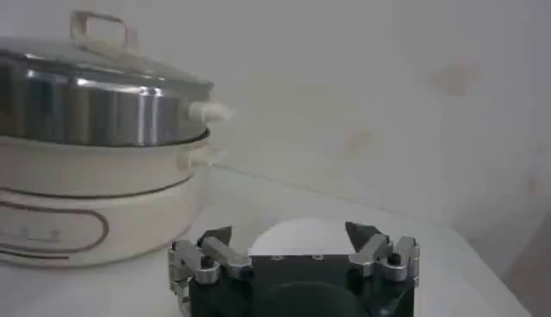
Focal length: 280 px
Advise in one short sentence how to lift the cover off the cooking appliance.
Grip the handle on top and lift slowly, watching for hot steam in case it has been in use.

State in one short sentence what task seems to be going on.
The gripper seems to be approaching a white, rounded object on the table, though the exact task isn't clear.

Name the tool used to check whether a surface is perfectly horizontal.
A spirit level

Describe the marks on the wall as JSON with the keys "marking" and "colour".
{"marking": "faint blotchy patches", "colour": "light brown"}

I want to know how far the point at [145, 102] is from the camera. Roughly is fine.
about 28 centimetres

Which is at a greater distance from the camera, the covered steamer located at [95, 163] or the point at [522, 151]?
the point at [522, 151]

